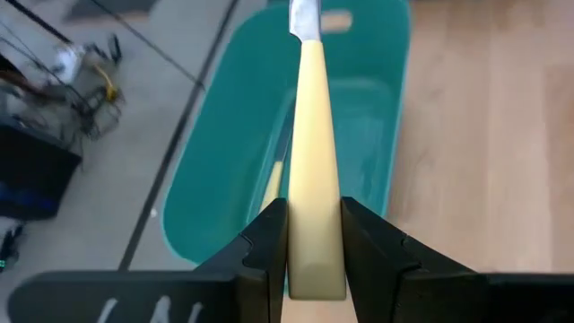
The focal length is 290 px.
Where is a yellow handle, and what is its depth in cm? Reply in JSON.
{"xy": [316, 265], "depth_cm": 9.8}
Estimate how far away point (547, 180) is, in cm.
26.1
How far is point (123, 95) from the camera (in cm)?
202.2
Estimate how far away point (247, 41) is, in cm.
33.5
